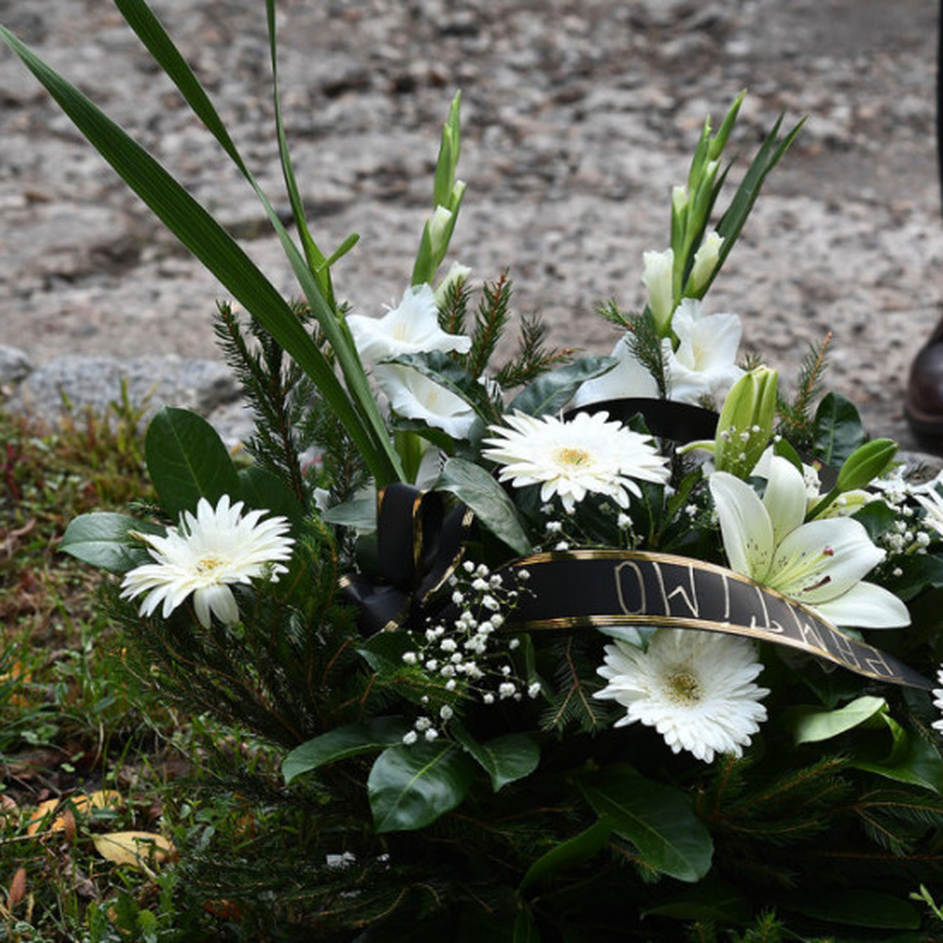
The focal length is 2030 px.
Query: How long is the white gerbera daisy located at x=575, y=456 physically?
Result: approximately 96 mm
Query: For this image, determine the depth of the black ribbon located at x=683, y=606.
Result: approximately 1048 mm
Query: How far into the scene is the white lily located at x=803, y=551, counting from the camera?
Result: approximately 1093 mm
